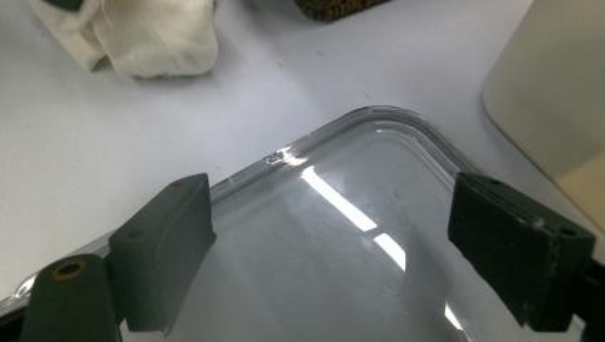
Estimate, in the real 3D scene, the distance from the white sock located at column 144, row 34 to point column 220, row 225. (Unit: metres)
Answer:
0.093
What's the range from the camera to the white sock located at column 144, row 34, in metres?
Answer:
0.139
Range to point column 491, row 120, in metres?
Answer:
0.142
